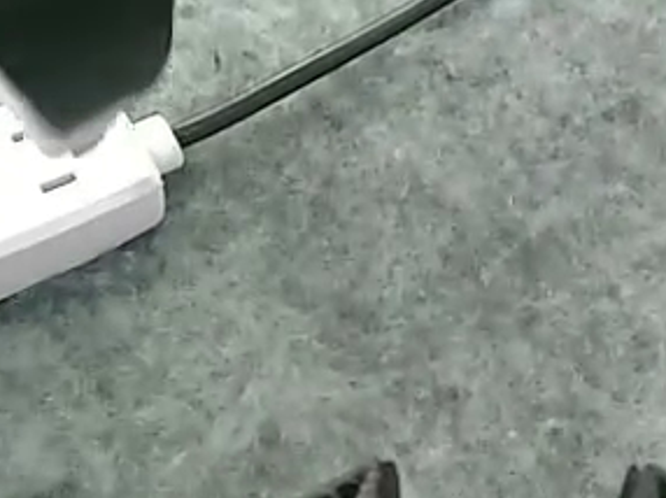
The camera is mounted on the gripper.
Operator: From where the camera stands, is the spot at (73, 87) or the spot at (3, 196) closer?
Robot: The spot at (73, 87).
Operator: The spot at (373, 354) — depth?
Robot: 8.8 inches.
Operator: How far from the camera would you say the spot at (126, 350) is?
Robot: 8.6 inches.
